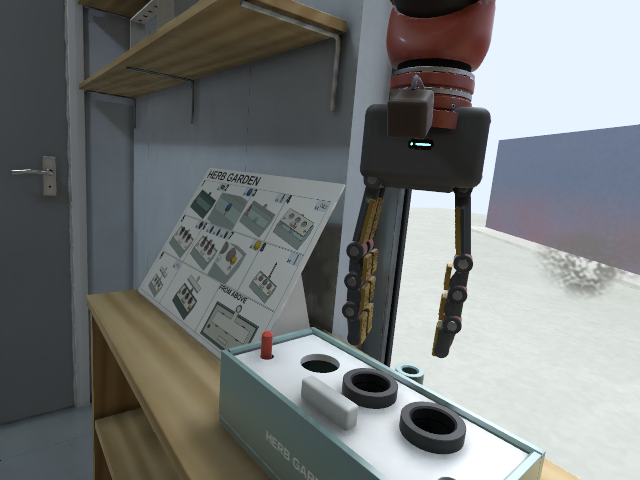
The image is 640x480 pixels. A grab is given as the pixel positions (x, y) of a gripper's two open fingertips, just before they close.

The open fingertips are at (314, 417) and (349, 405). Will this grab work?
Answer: Yes

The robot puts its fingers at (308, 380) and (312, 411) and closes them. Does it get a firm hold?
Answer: No

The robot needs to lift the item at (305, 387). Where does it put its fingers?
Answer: [[290, 387], [366, 433]]

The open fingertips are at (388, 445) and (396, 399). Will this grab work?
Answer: No

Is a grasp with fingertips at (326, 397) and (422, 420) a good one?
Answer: No

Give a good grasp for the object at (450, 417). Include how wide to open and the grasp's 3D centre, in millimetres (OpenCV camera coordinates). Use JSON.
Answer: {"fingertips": [[387, 416], [478, 442]], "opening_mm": 73, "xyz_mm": [91, 155, 331]}

